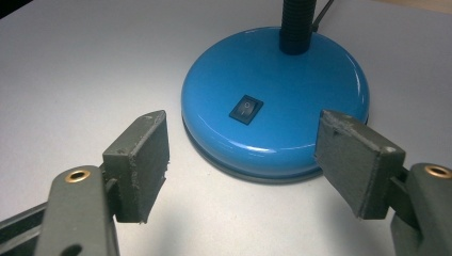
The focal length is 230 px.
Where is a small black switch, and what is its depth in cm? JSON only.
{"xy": [245, 110], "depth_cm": 15.4}
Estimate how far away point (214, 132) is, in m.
0.15
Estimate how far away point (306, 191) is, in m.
0.15
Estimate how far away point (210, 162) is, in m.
0.16
